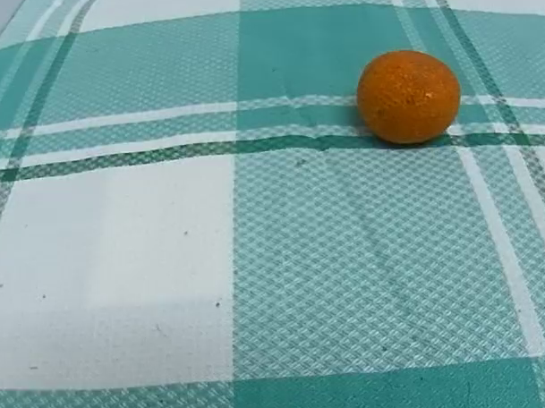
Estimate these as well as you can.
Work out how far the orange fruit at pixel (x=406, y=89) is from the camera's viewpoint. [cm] 15.5
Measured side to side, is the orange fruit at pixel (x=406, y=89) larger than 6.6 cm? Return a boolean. false
